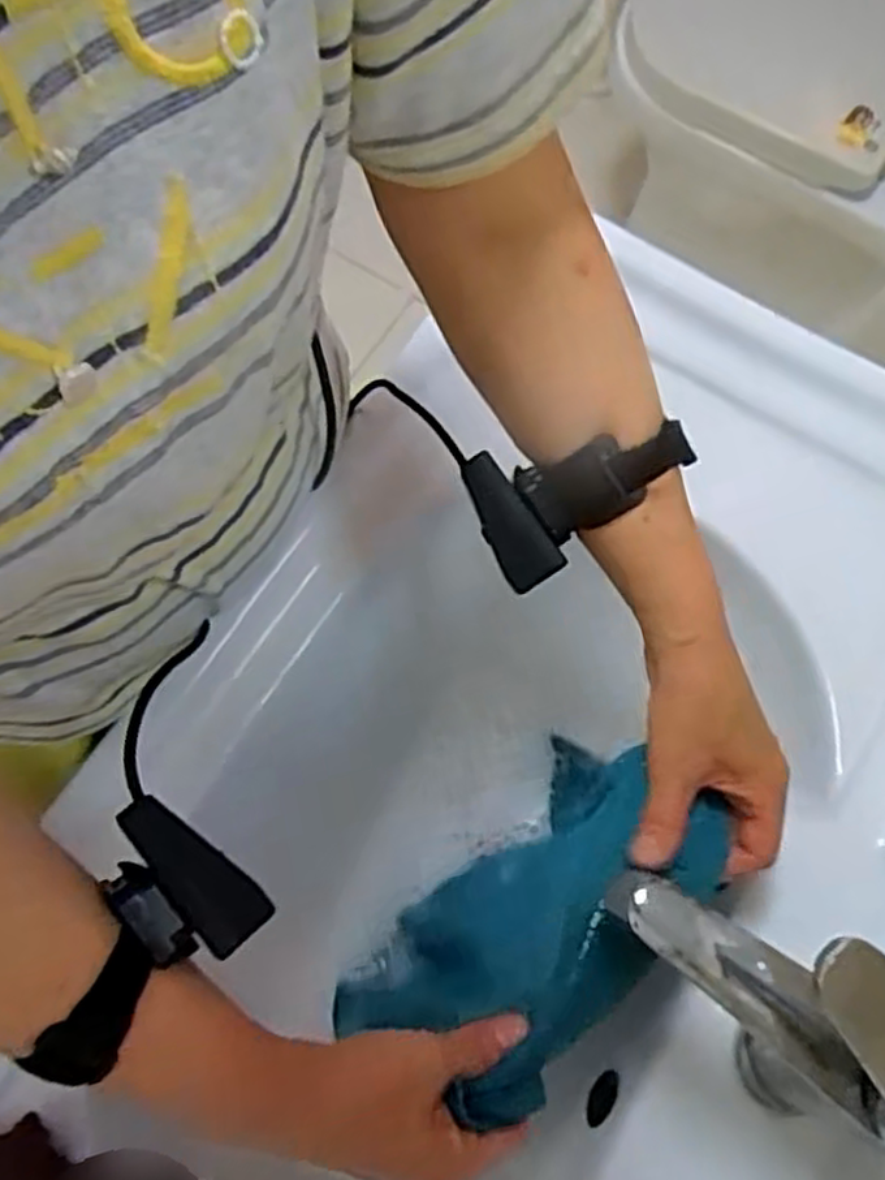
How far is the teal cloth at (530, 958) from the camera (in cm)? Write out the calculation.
Edge pixels: (720, 798), (456, 1124)
Physical size ≈ 24.3 cm
Size in pixels = √((720 - 456)² + (1124 - 798)²) = 419 px
Focal length ≈ 910 px
Depth = focal length × physical size / size in pixels = 910 × 24.3 / 419 = 52.8 cm
